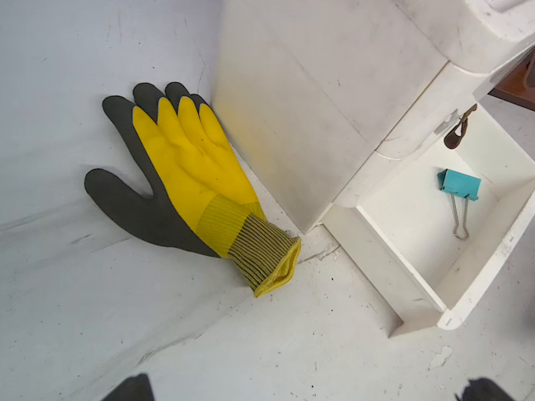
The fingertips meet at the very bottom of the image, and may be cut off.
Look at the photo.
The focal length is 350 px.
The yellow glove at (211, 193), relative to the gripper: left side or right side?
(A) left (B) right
A
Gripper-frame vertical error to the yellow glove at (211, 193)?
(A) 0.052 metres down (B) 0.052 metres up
A
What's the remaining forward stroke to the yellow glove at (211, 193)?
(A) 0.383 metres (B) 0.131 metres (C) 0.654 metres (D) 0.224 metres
D
